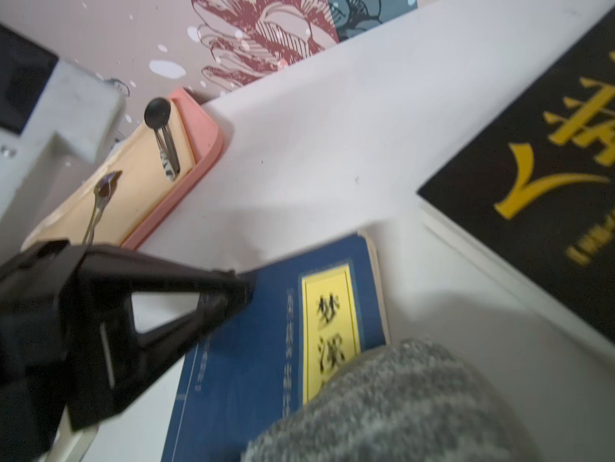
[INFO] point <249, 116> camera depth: 24 centimetres
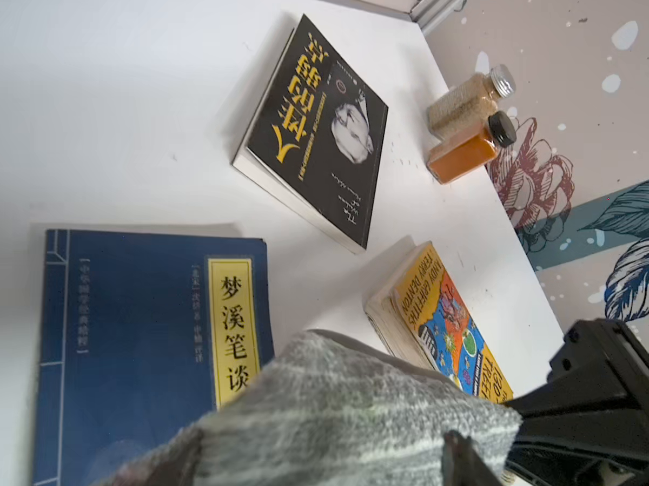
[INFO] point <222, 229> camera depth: 28 centimetres
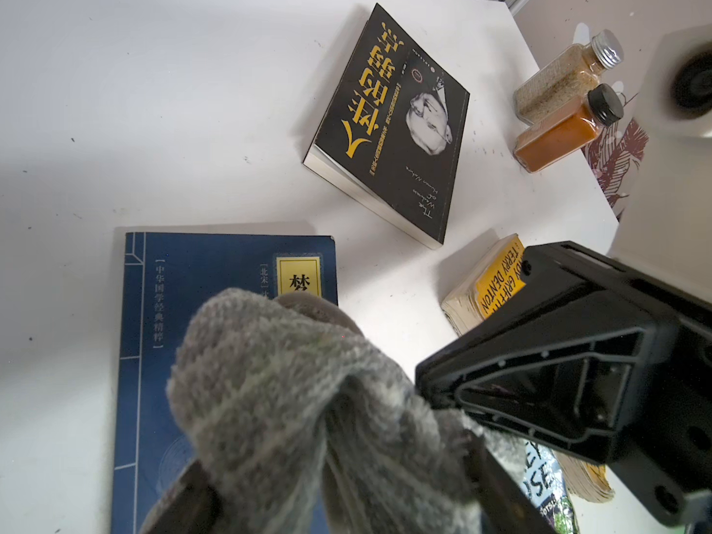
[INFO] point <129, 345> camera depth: 18 centimetres
